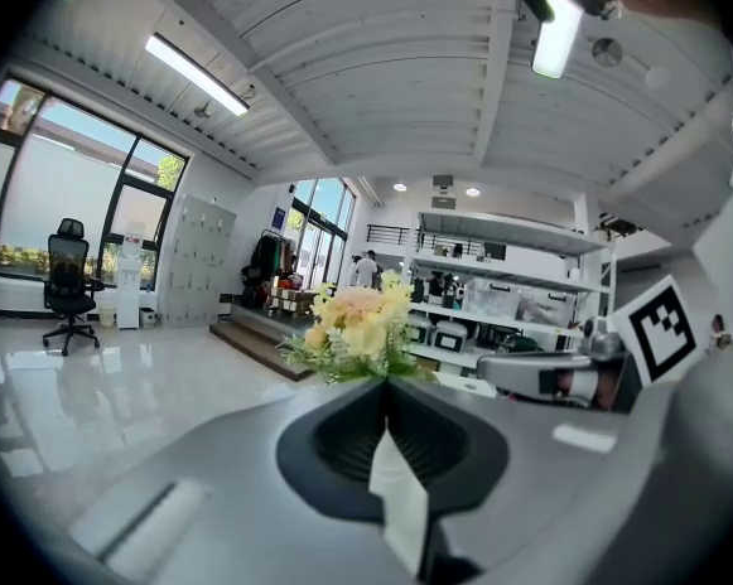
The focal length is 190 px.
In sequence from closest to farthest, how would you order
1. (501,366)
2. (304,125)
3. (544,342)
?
(501,366) < (304,125) < (544,342)

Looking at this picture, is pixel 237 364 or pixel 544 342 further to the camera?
pixel 544 342

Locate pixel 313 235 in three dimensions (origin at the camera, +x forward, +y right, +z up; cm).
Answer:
(517.9, -151.4, 161.6)

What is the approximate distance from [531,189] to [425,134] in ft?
4.614

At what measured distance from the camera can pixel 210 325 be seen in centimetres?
240.3

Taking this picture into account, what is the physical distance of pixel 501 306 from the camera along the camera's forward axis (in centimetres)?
132.3

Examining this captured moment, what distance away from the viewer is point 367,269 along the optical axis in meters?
4.259

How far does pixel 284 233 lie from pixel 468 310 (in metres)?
4.235

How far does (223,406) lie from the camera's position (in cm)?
121.0

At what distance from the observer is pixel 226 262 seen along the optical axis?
2.976 metres

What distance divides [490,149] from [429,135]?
716mm

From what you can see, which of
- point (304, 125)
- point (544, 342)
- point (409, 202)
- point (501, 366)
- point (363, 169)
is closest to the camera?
point (501, 366)

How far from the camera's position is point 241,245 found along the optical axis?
10.432 feet

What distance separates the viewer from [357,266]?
428.9 cm

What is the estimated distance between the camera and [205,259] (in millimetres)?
2328

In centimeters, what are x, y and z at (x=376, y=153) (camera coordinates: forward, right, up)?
(214.7, 10.9, 183.7)

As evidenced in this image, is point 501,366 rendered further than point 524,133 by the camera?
No

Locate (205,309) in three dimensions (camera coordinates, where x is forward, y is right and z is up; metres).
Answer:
(2.481, -2.490, -0.285)

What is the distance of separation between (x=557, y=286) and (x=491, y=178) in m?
1.382

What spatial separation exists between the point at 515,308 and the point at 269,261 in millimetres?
3778

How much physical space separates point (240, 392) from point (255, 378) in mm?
277

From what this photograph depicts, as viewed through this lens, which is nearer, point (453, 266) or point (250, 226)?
point (453, 266)

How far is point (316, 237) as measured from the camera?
5.287 meters
